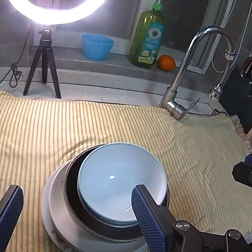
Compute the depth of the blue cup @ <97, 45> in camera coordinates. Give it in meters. 0.573 meters
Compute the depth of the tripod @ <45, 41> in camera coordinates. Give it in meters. 0.431 meters
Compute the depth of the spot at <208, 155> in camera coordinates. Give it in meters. 0.524 meters
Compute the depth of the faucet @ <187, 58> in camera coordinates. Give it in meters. 0.511 meters
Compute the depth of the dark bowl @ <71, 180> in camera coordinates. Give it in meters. 0.223 meters
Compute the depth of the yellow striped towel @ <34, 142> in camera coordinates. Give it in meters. 0.362 meters
